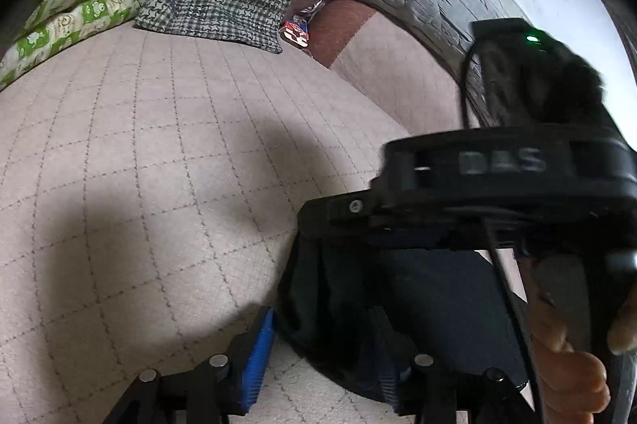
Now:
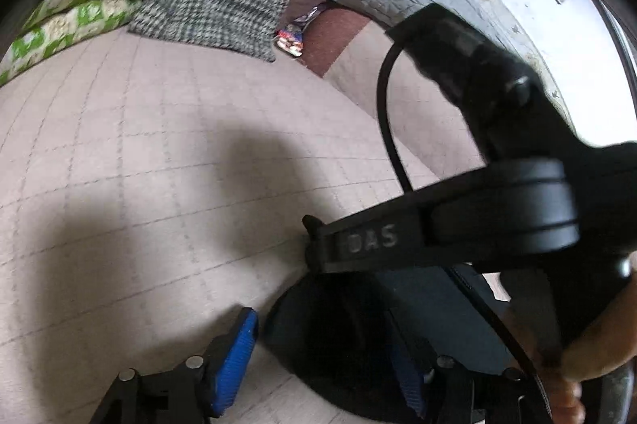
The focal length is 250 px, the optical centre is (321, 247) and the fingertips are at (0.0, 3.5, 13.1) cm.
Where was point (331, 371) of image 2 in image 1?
[339, 354]
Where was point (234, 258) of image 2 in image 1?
[249, 242]
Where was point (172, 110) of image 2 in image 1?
[184, 103]
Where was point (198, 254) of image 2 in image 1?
[215, 240]
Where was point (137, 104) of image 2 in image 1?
[148, 98]
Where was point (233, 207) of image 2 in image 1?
[248, 195]
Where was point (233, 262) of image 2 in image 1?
[248, 247]
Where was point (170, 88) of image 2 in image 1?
[181, 81]
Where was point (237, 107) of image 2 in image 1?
[248, 99]
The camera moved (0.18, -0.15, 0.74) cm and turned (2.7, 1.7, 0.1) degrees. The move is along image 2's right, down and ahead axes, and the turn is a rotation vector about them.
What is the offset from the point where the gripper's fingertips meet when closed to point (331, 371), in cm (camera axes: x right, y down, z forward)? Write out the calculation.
Match in image 1: (339, 354)
Lens distortion: small
With the camera's turn undone = (339, 354) rotated by (-2.7, -1.7, -0.1) degrees = (332, 368)
Disparity in y = 368 - 371 = -3 px, too small to triangulate
Estimated depth: about 12.9 cm
Right of the camera: about 0.6 cm
Down from the camera: about 7.0 cm
Offset = (right, down, depth) - fingertips = (0.6, 7.0, 12.9) - (0.0, 3.5, 13.1) = (0.6, 3.5, -0.2) cm
Would closing now pinch that exact spot? no
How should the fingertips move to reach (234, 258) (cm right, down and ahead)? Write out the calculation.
Match in image 1: (249, 242)
Lens distortion: small
With the camera's turn undone = (249, 242) rotated by (-2.7, -1.7, -0.1) degrees = (241, 254)
Disparity in x = 241 - 234 = 7 px, too small to triangulate
Estimated depth: about 13.3 cm
Right of the camera: about -4.9 cm
Down from the camera: about 0.6 cm
Offset = (right, down, depth) - fingertips = (-4.9, 0.6, 13.3) - (0.0, 3.5, 13.1) = (-4.9, -2.9, 0.2) cm
Would closing now pinch that exact spot? no
